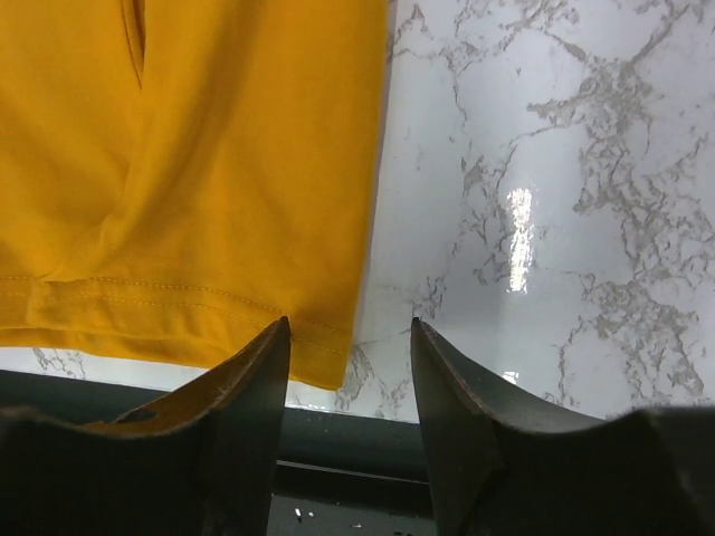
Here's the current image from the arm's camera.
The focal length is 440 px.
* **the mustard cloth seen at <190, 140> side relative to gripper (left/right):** left
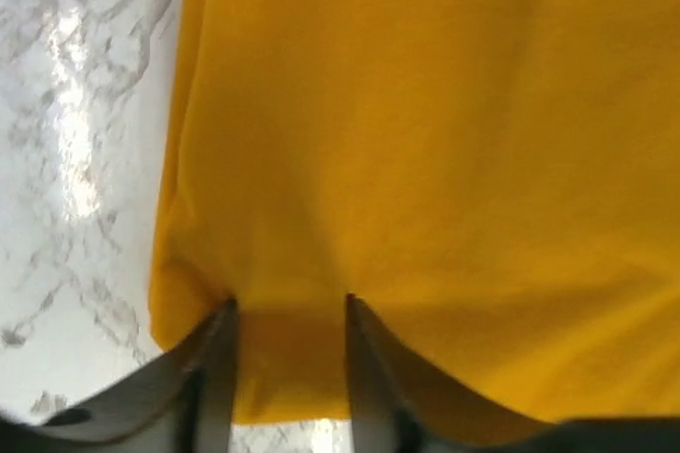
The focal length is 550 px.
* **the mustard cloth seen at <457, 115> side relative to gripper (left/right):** right
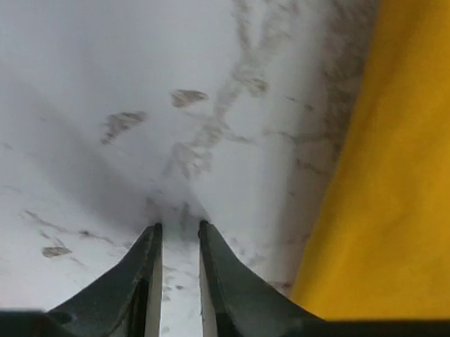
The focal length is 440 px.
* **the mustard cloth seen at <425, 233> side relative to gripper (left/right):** right
